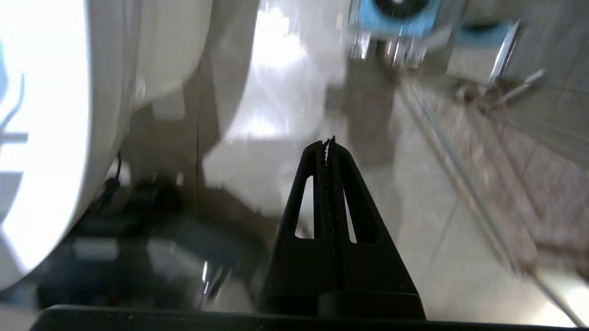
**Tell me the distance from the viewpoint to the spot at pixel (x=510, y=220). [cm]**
64.2 centimetres

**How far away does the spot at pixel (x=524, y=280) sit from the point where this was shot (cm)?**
70.4 centimetres

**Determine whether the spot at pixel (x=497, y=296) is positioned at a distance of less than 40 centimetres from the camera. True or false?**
false

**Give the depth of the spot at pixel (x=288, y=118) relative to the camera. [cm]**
61.7 centimetres

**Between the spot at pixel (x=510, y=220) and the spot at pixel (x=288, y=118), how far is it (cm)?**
53.1 centimetres

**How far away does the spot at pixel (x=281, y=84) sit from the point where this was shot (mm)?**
592 millimetres

